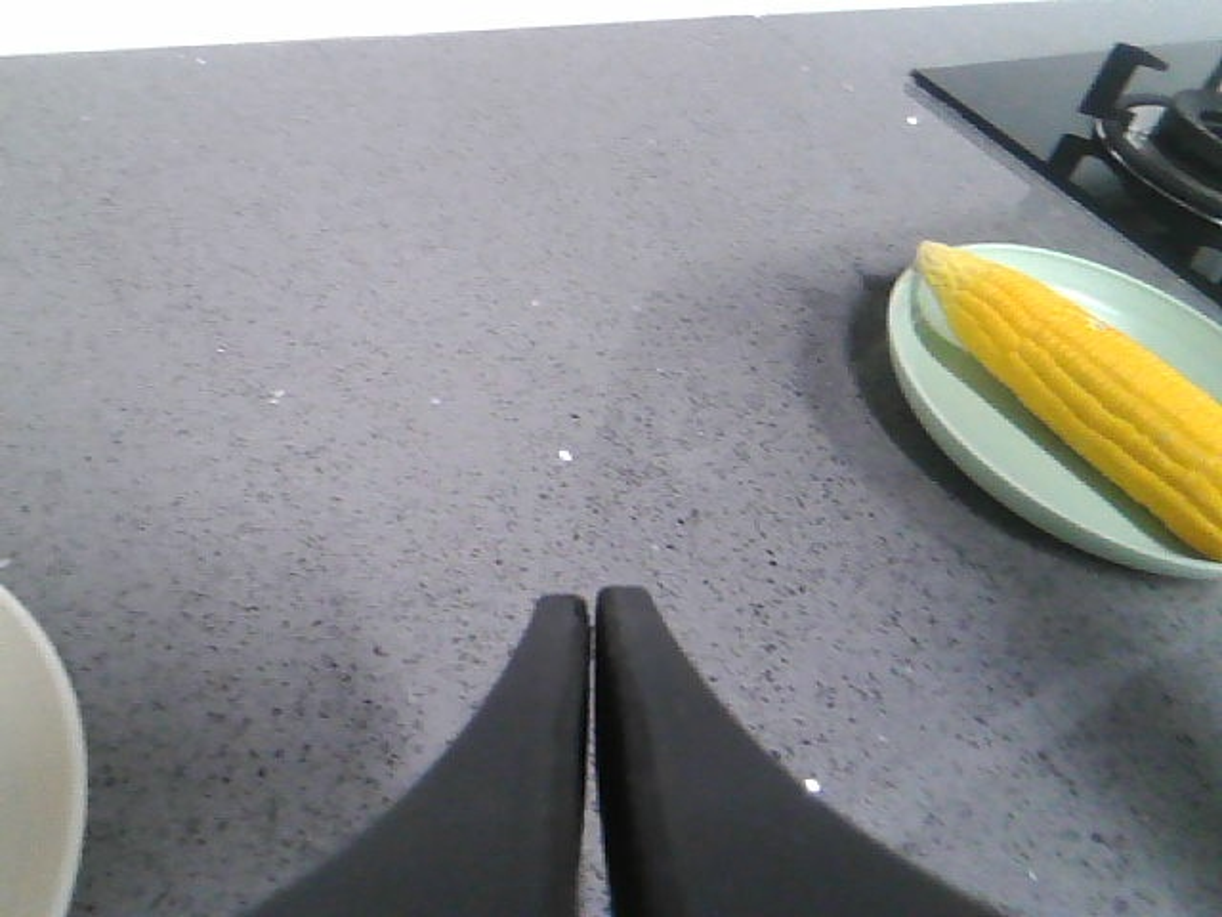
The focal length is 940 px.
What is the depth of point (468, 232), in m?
0.446
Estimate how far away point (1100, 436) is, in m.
0.379
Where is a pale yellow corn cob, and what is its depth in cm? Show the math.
Location: (1110, 396)
Opposite edges: (1050, 427), (1126, 336)
Size in pixels = √((1126 - 1050)² + (427 - 336)²) = 119 px
Actual size ≈ 4.6 cm
Distance = focal length × actual size / size in pixels = 940 × 4.6 / 119 = 36.3 cm
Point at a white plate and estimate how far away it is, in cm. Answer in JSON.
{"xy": [41, 717], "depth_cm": 23.3}
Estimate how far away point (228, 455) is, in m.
0.327
